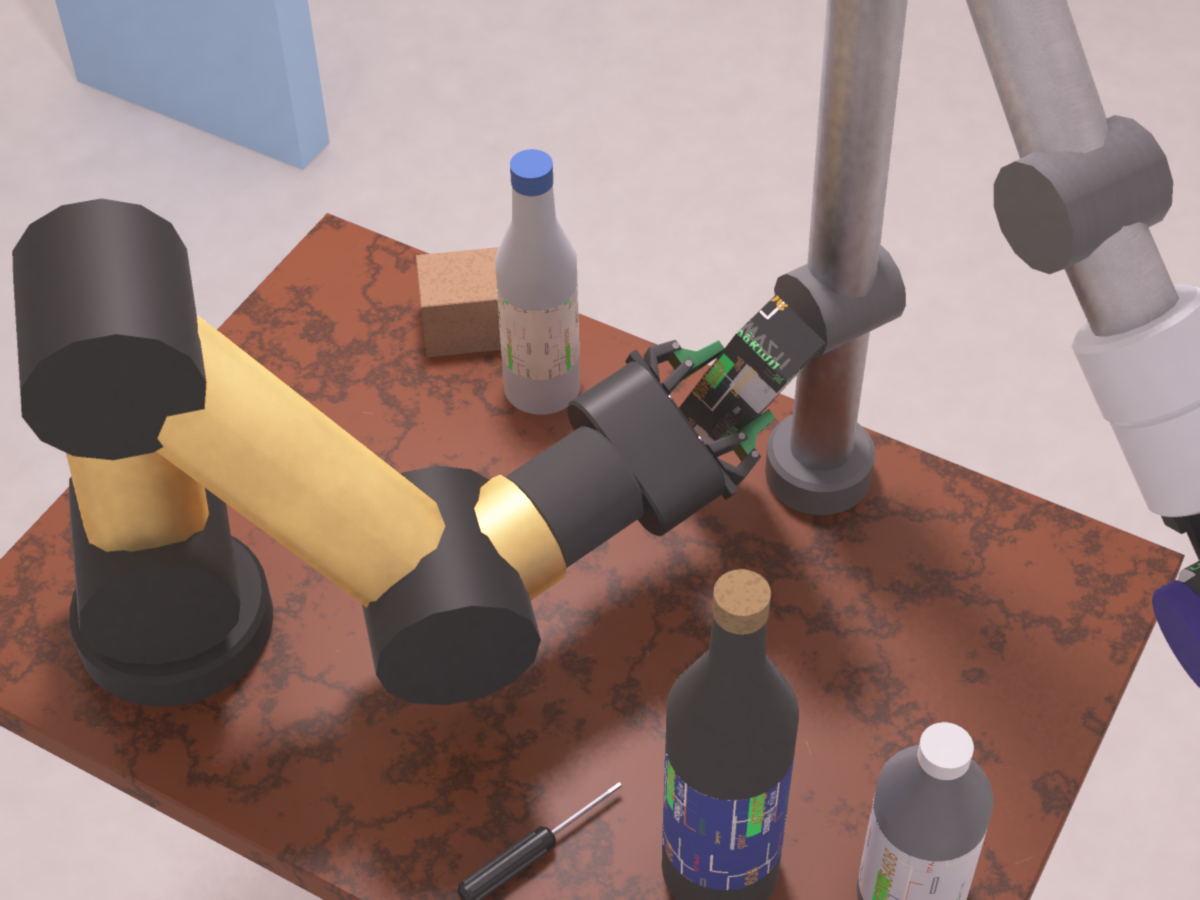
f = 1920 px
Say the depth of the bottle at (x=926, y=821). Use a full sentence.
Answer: Relative to the camera, the bottle at (x=926, y=821) sits at a depth of 1.11 metres.
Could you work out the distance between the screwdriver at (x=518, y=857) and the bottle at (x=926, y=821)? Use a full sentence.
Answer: Measured in 3D, the distance from the screwdriver at (x=518, y=857) to the bottle at (x=926, y=821) is 0.27 metres.
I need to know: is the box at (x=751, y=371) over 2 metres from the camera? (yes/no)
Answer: no
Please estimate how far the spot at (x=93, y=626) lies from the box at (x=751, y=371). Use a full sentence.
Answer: The straight-line distance between the spot at (x=93, y=626) and the box at (x=751, y=371) is 0.46 metres.
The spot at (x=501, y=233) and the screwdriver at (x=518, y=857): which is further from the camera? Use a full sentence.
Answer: Of the two, the spot at (x=501, y=233) and the screwdriver at (x=518, y=857), the farther is the spot at (x=501, y=233).
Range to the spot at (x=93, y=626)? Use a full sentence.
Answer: The camera's distance to the spot at (x=93, y=626) comes out to 1.25 metres.
